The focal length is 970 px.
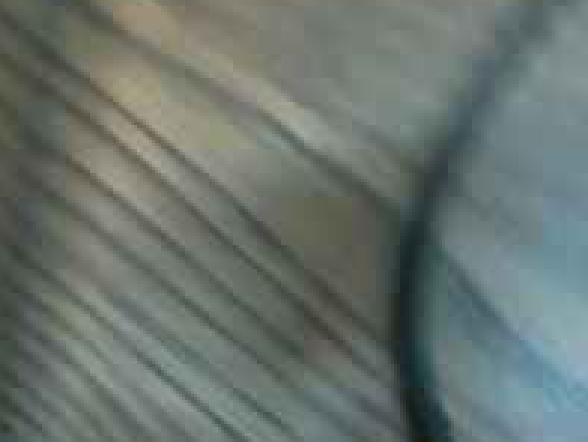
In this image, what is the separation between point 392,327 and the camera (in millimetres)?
153

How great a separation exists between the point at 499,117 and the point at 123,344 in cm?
6.8

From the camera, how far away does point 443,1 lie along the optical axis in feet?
0.52

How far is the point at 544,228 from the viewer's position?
0.15 meters

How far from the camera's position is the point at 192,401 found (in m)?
0.15

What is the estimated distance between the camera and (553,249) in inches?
6.01

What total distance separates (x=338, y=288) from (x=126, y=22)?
0.06 meters

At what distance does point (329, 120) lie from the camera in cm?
15.7

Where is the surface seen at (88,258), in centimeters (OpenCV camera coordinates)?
(-3.4, 0.6, 15.7)

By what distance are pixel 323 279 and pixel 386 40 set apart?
3.9 centimetres

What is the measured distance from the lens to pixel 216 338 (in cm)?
15.4

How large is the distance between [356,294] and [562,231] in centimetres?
3.1

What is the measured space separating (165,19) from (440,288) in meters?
0.06

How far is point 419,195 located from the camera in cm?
15.5

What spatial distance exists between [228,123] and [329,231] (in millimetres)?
24

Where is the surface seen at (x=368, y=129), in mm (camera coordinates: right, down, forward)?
(11, -14, 157)

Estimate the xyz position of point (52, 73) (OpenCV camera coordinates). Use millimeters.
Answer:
(-42, -25, 162)

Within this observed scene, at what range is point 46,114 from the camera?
0.528 ft
